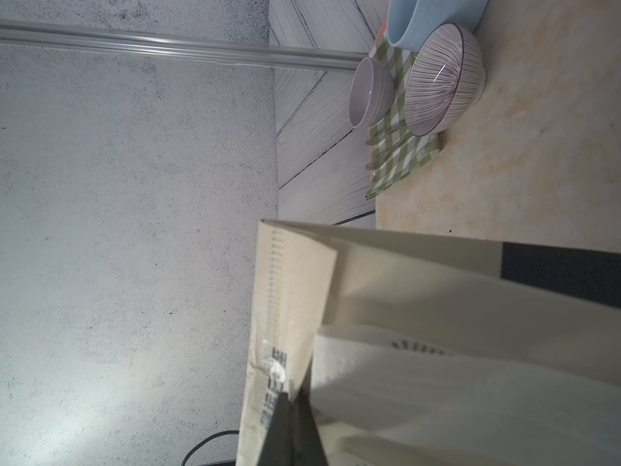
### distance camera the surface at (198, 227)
23.0 in

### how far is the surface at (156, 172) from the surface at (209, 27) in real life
12.3 in

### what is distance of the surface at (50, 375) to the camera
19.7 in

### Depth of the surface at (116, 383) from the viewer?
20.7 in

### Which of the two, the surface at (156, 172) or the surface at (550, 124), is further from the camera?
the surface at (156, 172)

